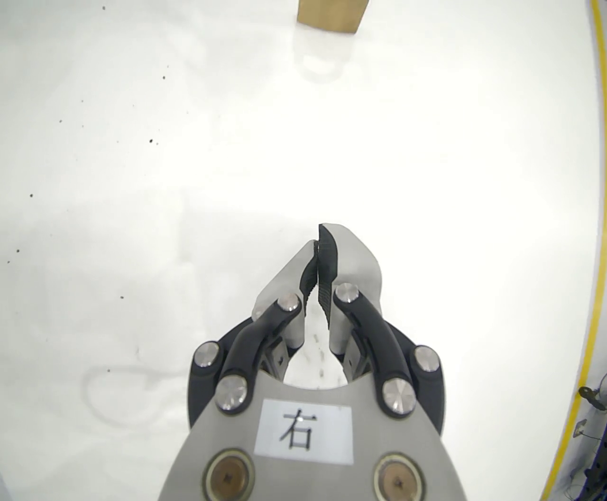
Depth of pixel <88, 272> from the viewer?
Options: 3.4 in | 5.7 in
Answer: 5.7 in
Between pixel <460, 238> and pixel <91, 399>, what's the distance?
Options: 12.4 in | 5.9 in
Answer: 12.4 in
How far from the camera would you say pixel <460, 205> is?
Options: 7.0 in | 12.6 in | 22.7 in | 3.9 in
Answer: 7.0 in
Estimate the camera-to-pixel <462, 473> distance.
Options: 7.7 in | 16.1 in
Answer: 7.7 in
